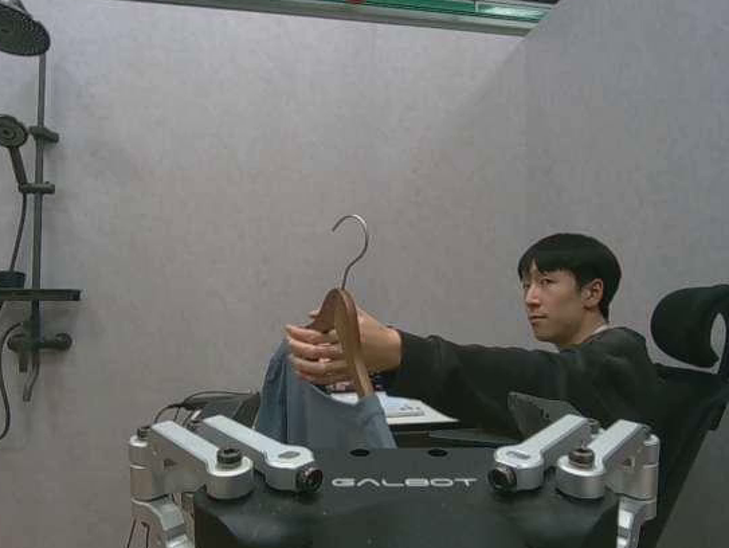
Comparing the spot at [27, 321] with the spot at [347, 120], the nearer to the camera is the spot at [27, 321].
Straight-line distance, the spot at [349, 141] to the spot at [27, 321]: 4.2 ft.
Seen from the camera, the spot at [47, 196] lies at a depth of 6.0 ft.
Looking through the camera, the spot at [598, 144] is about 5.5 ft away.
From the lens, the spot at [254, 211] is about 6.4 ft away.
